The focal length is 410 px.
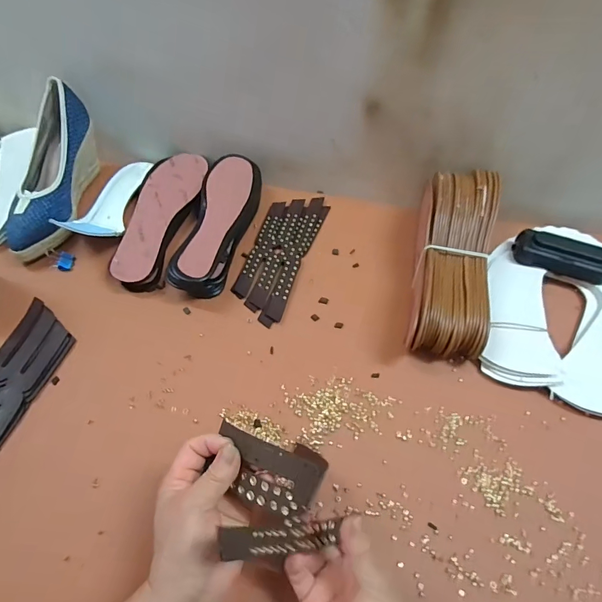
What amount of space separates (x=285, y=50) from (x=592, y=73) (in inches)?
14.16

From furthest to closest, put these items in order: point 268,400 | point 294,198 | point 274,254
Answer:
point 294,198 → point 274,254 → point 268,400

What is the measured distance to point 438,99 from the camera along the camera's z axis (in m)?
0.53

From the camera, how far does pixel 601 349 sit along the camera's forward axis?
0.48 metres

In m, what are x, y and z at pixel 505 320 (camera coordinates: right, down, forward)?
(0.234, 0.026, 0.501)

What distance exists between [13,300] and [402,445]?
0.49 metres

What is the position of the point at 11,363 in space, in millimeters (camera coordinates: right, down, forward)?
(-334, 71, 431)

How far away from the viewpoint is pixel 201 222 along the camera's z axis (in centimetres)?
52.6

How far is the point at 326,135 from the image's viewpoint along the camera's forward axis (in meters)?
0.63

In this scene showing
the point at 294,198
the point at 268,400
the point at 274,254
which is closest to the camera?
the point at 268,400

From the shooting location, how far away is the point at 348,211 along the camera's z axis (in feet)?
2.03

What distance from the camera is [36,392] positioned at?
41.7cm

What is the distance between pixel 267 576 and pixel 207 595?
10.1 centimetres

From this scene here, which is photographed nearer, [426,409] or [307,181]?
[426,409]

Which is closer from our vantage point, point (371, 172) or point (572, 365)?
point (572, 365)

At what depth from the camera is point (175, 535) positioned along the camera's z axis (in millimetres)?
255

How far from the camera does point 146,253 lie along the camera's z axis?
0.52 m

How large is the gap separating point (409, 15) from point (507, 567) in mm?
544

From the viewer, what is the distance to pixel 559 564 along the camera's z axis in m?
0.37

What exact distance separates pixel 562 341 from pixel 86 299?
57.5 cm

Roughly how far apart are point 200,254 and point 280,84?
0.28 m

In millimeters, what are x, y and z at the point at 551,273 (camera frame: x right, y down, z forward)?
(307, -31, 550)

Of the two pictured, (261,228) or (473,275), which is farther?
(261,228)
